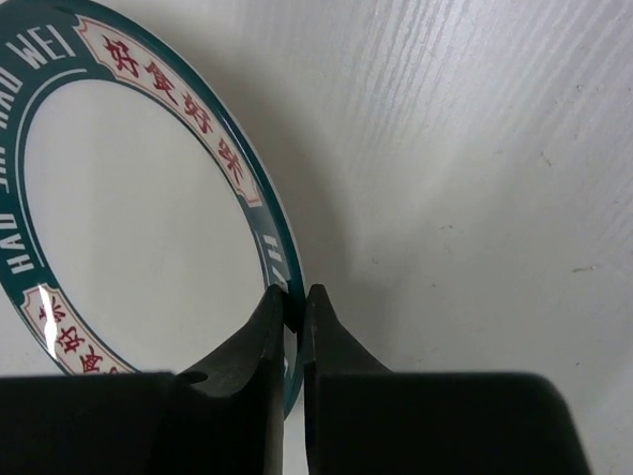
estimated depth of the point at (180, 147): 16.0 cm
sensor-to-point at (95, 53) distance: 15.4 cm
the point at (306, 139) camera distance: 13.9 cm
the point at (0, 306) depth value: 27.9 cm
